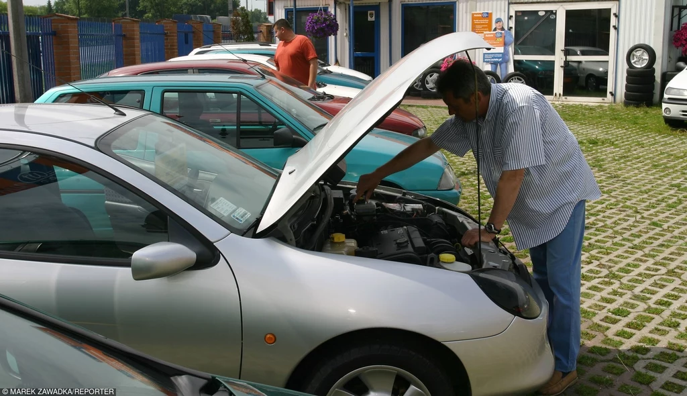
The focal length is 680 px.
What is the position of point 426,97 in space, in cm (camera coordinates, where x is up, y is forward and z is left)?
(291, 1972, -240)

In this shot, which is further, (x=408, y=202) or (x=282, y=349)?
(x=408, y=202)

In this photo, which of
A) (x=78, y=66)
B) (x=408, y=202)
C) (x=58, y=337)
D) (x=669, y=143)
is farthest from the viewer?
(x=78, y=66)

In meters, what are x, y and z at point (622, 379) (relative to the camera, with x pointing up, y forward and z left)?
(-1.04, 3.88, -1.59)

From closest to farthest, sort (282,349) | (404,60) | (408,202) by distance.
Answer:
(282,349), (404,60), (408,202)

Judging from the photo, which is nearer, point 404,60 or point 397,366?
point 397,366

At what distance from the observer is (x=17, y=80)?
692 centimetres

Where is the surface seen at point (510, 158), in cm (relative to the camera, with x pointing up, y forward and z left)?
(19, 333, -82)

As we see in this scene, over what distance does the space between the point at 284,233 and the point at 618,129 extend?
1171 cm

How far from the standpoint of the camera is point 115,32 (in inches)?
677

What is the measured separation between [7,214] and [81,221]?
302mm

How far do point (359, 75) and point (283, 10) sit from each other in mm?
8405

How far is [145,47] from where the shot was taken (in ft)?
61.7

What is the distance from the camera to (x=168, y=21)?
20.2 m

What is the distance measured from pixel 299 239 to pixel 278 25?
768 cm

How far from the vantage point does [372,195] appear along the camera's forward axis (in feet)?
14.4

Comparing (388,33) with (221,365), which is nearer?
(221,365)

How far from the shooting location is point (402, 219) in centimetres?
397

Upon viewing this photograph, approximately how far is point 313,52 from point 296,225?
23.8 feet

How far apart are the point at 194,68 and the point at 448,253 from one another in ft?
19.5

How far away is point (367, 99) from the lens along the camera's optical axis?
321cm

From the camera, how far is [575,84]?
58.5 feet

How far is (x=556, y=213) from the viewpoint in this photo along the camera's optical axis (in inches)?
139
